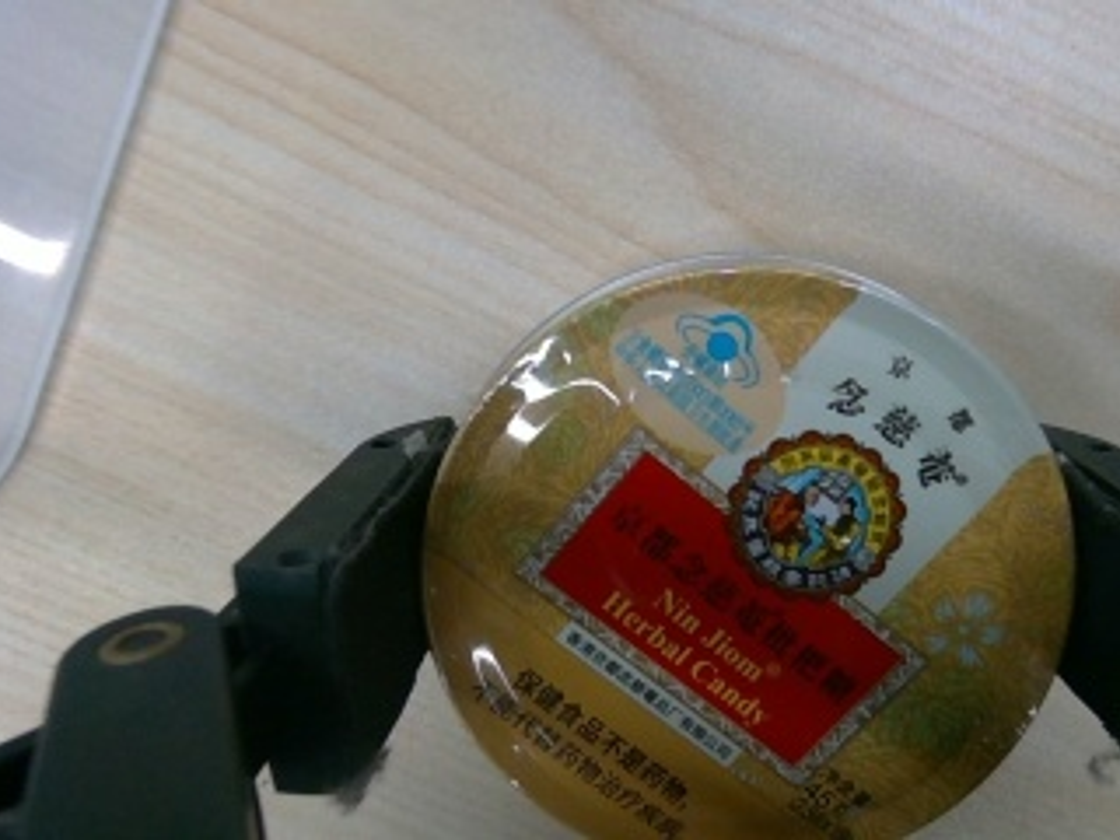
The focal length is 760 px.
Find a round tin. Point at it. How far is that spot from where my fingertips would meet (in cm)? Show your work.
Where the fingertips would meet: at (724, 463), depth ≈ 11.2 cm
Round tin: at (750, 547), depth ≈ 7.0 cm
Forward = object depth - fingertip depth = 7.0 - 11.2 = -4.2 cm
Right of the fingertips ≈ -0.1 cm
Down from the fingertips ≈ 0.5 cm
Straight-line distance = sqrt(forward^2 + right^2 + down^2) = sqrt((-4.2)^2 + (-0.1)^2 + 0.5^2) = 4.2 cm
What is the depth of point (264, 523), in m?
0.111
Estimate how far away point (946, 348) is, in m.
0.066
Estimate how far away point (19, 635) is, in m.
0.114
